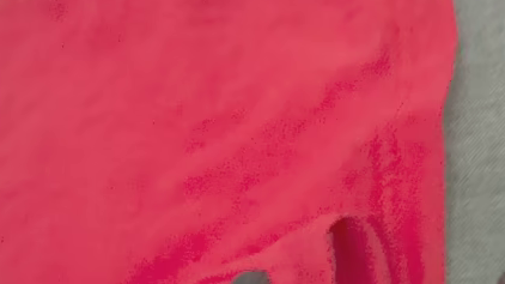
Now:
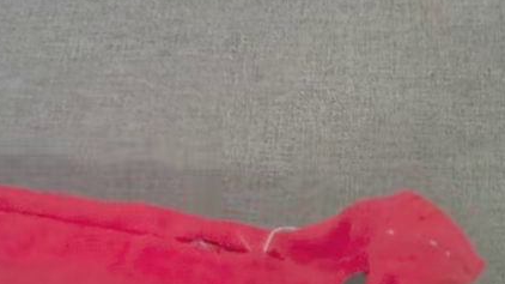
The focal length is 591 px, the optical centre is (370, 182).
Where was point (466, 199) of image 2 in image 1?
[456, 109]
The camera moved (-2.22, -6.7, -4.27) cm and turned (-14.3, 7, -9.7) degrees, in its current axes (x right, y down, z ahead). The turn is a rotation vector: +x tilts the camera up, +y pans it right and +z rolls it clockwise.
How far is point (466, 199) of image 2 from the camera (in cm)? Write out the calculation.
Match in image 1: (456, 109)
Lens distortion: small
With the camera's turn undone = (456, 109) rotated by (14.3, -7, 9.7) degrees = (411, -36)
Shift in y = -36 − 199 = -235 px
Pixels from centre = -36 − 182 = -218 px
Depth = (focal length × move down − pixels from centre × move ahead) ÷ shift = (591 × (-6.7) − (-218) × (-4.27)) ÷ (-235) = (-3959.7 − 930.86) ÷ (-235) = -4890.56 ÷ (-235) = 20.8 cm
